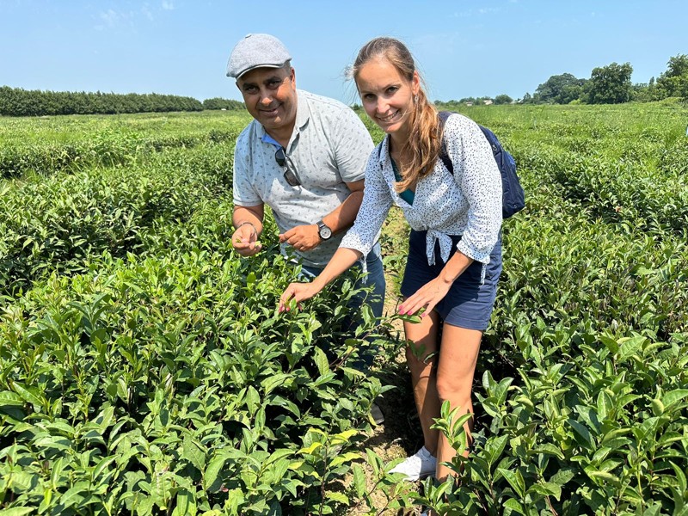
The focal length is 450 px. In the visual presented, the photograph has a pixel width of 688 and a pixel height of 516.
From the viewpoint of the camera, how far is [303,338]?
1.90 meters

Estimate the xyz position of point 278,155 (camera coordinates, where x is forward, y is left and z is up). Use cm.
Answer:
(227, 33, 52)

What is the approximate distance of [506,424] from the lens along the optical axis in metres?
1.57

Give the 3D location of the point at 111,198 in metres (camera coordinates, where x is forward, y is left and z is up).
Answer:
(4.26, 2.22, 0.57)

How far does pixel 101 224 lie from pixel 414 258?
3.07 meters

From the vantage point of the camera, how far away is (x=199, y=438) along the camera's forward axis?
134cm

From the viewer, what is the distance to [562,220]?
385 centimetres

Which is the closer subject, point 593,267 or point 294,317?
point 294,317

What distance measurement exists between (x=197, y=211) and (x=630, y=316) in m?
3.66

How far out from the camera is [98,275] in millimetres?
2205

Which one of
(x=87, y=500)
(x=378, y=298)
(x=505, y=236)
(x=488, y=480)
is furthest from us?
(x=505, y=236)

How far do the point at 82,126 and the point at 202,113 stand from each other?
4712 centimetres

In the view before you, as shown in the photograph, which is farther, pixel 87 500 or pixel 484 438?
pixel 484 438

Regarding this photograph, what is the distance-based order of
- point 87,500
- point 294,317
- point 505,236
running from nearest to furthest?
point 87,500 → point 294,317 → point 505,236

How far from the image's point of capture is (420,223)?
2.00 m

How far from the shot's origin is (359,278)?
7.21 feet

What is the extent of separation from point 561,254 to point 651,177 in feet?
12.2

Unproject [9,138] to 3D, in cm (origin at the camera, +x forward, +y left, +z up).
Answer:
(1454, 1087, 390)

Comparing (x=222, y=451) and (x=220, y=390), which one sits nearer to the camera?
(x=222, y=451)

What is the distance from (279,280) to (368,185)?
0.60 m

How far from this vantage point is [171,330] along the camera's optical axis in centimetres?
167

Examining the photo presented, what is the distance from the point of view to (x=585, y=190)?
5605 millimetres

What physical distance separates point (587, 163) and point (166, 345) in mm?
6320
